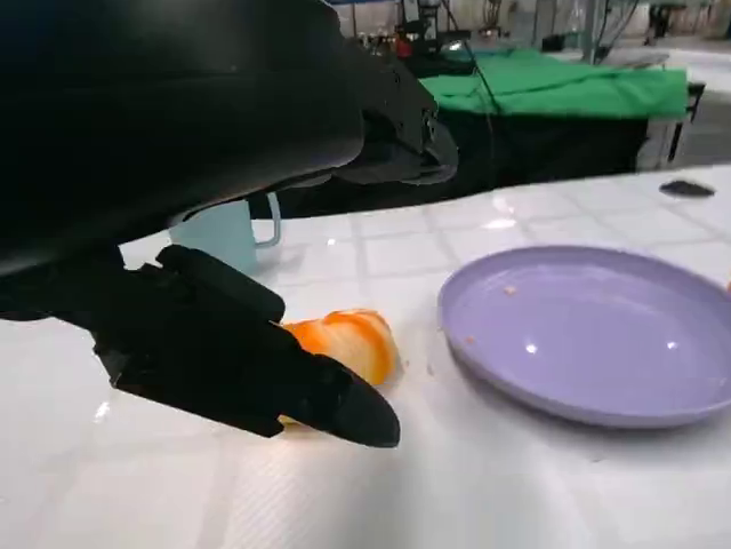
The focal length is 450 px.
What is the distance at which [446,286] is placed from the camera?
1.108ft

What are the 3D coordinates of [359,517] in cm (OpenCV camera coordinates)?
(-0.6, 11.4, 21.0)

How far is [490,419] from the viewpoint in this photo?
10.11 inches

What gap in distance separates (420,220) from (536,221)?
0.426ft

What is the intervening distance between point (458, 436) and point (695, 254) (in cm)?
32.0

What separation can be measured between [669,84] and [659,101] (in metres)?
0.03

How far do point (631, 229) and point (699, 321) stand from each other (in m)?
0.19

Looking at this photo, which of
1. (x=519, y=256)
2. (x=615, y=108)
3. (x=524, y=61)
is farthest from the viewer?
(x=524, y=61)

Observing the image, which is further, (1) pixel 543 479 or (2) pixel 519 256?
(2) pixel 519 256

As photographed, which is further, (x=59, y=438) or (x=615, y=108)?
(x=615, y=108)

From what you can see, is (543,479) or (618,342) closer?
(543,479)

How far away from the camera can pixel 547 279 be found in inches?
14.78

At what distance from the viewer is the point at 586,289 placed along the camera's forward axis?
0.36m

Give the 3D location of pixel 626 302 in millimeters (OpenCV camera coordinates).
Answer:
(196, 20, 344)

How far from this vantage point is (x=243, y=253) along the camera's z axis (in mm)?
409

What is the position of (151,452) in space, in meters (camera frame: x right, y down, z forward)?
(-0.125, 0.100, 0.254)

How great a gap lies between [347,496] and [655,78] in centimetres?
85.3

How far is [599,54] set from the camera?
127.9 cm

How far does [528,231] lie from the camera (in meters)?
0.48

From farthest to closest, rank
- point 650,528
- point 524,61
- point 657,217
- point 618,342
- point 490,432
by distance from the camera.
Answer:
point 524,61 > point 657,217 > point 618,342 > point 490,432 > point 650,528

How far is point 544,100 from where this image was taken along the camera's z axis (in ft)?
2.41

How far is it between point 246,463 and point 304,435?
0.114 feet

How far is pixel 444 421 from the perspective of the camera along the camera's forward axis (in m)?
0.26
